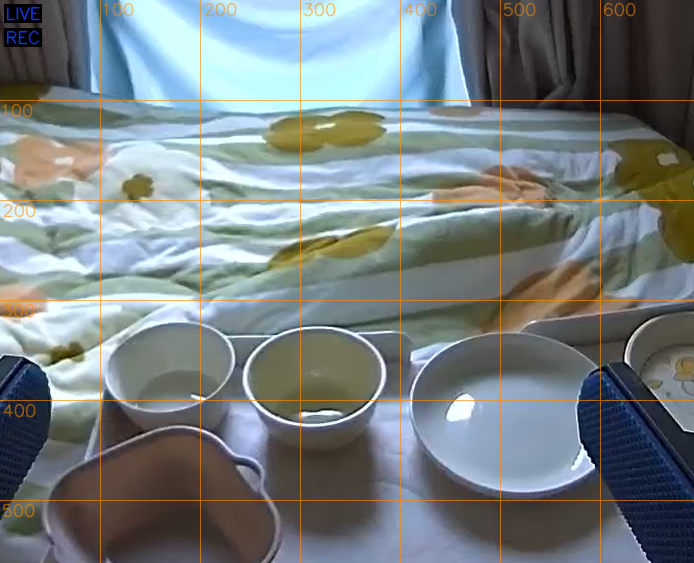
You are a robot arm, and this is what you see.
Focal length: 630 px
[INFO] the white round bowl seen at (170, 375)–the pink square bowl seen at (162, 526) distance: 6.2 inches
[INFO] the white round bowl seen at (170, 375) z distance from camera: 21.9 inches
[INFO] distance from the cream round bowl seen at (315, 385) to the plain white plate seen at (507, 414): 6.6 inches
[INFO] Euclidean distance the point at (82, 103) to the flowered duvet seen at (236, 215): 27.8 inches
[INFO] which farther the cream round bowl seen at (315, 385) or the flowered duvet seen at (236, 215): The flowered duvet
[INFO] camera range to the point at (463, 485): 18.0 inches
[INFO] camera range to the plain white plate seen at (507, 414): 20.9 inches
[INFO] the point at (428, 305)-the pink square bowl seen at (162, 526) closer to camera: The pink square bowl seen at (162, 526)
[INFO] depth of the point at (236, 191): 46.5 inches
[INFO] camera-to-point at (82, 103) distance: 58.9 inches
